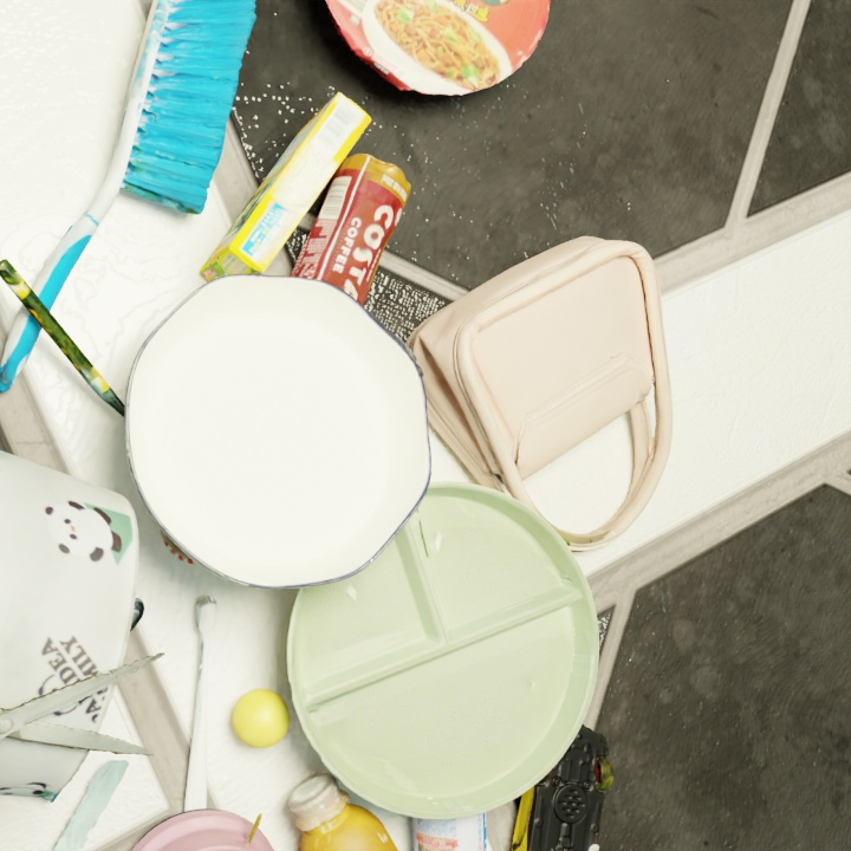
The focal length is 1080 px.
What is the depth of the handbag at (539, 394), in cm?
83.5
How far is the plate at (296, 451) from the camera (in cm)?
70.0
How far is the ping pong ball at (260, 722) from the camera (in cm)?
75.5
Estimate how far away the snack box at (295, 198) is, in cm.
76.1
